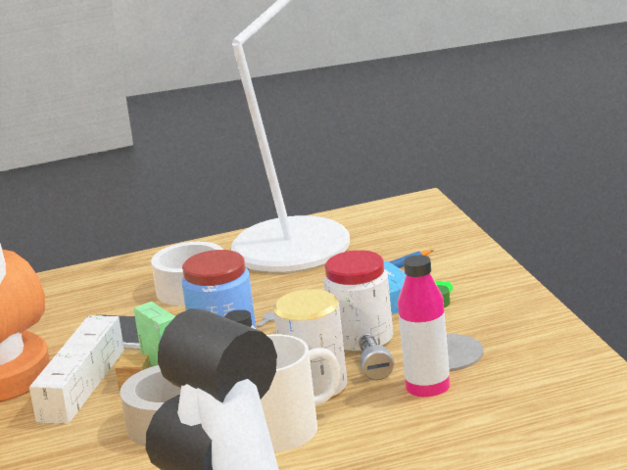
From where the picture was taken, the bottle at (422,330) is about 1.89 m away.
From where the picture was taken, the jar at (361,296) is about 2.00 m away.
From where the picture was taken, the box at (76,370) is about 1.97 m away.
